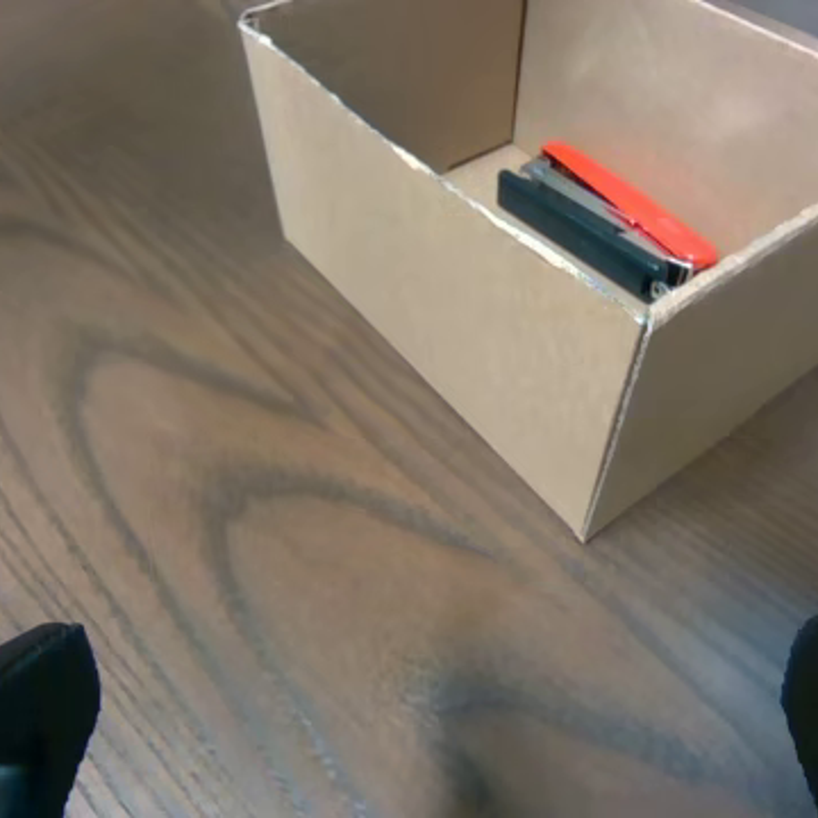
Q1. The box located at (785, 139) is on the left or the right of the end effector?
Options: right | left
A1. right

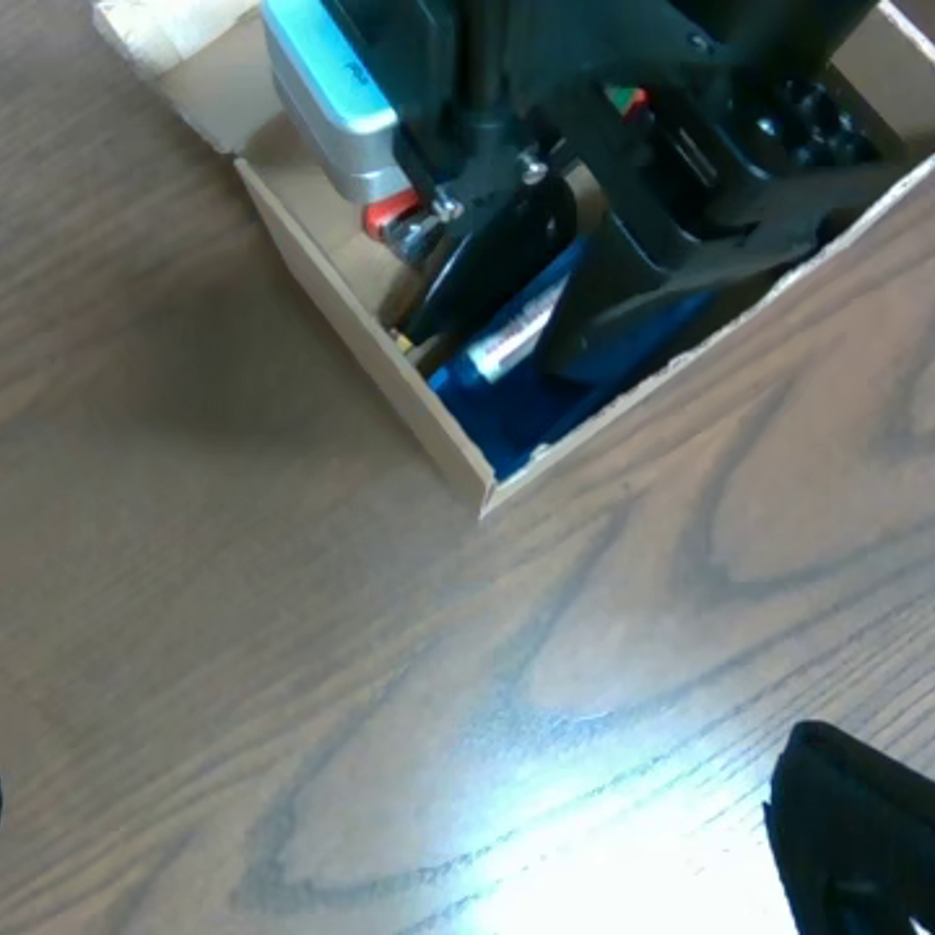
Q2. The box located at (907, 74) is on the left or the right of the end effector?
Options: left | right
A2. right

